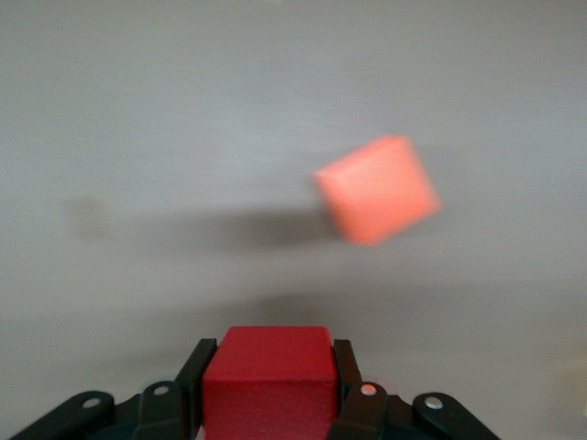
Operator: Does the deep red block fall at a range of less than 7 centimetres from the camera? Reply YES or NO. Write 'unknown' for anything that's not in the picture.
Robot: NO.
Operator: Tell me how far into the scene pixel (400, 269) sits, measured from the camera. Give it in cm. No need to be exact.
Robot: 26
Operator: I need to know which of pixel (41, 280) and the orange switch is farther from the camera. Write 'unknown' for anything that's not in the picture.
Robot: unknown
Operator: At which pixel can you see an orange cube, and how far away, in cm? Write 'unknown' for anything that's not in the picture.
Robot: (378, 190), 22 centimetres
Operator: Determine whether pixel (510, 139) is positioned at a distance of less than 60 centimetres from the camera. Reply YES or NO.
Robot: YES.
